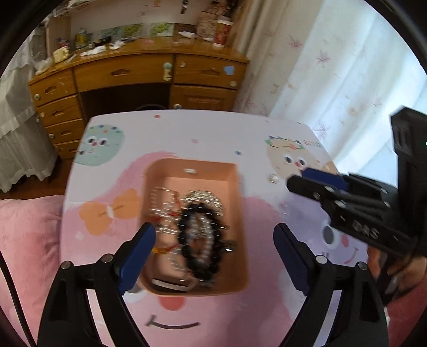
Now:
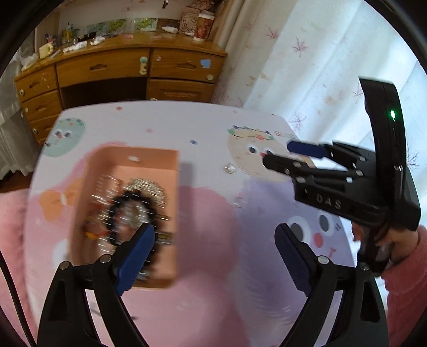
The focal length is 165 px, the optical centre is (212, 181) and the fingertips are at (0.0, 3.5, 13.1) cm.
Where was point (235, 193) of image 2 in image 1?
[279, 201]
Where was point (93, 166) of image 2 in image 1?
[149, 178]
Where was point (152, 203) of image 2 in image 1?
[214, 214]
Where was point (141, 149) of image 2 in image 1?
[201, 162]
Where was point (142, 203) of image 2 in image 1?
[205, 215]
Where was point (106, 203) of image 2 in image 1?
[167, 216]
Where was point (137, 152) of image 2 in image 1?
[193, 164]
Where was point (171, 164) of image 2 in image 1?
[226, 176]
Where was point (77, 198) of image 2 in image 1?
[139, 212]
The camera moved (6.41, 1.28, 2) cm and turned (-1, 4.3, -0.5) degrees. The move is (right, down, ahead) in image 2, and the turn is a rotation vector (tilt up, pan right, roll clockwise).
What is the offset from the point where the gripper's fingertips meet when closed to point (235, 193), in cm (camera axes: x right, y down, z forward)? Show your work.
Same point in image 1: (279, 201)
Lens distortion: too large to triangulate
Depth by eye ≈ 27.2 cm
Right of the camera ≈ 3.7 cm
Down from the camera ≈ 2.1 cm
From the fingertips = (right, down, depth) - fingertips = (3.7, 2.1, 27.2) - (0.0, 3.5, 13.1) = (3.7, -1.4, 14.1) cm
Between the fingers? no
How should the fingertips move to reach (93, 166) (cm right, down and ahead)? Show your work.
Same point in image 1: (149, 178)
Lens distortion: too large to triangulate
Depth by eye ≈ 18.5 cm
Right of the camera ≈ -16.6 cm
Down from the camera ≈ -2.0 cm
From the fingertips = (right, down, depth) - fingertips = (-16.6, -2.0, 18.5) - (0.0, 3.5, 13.1) = (-16.6, -5.5, 5.4) cm
Between the fingers? no
